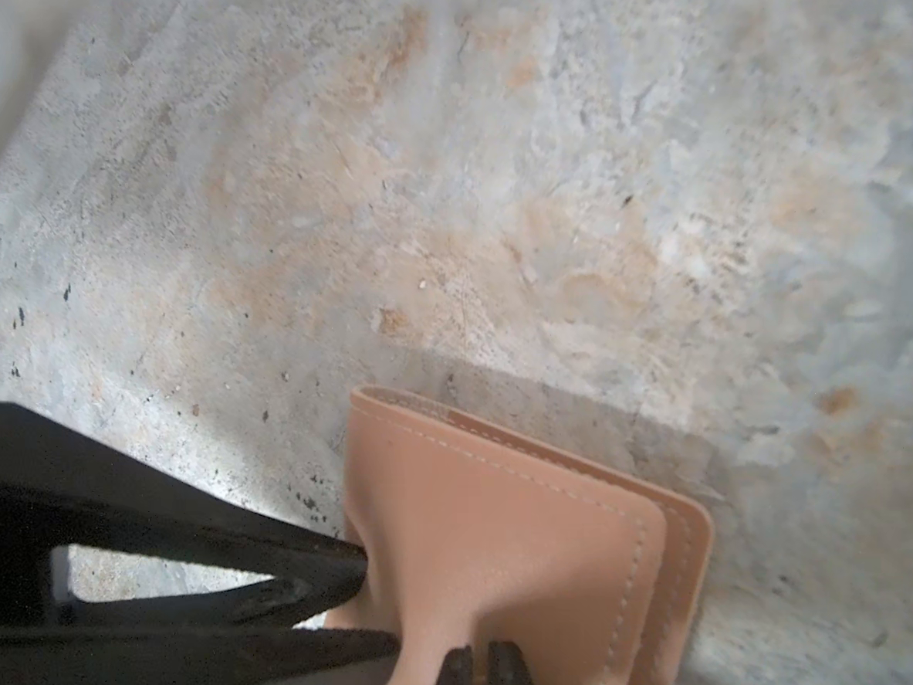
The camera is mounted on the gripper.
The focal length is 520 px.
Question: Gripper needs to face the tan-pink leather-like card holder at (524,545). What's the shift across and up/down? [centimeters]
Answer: 0.7 centimeters to the right; 1.4 centimeters up

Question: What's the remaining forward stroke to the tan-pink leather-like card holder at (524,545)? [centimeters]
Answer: 1.5 centimeters

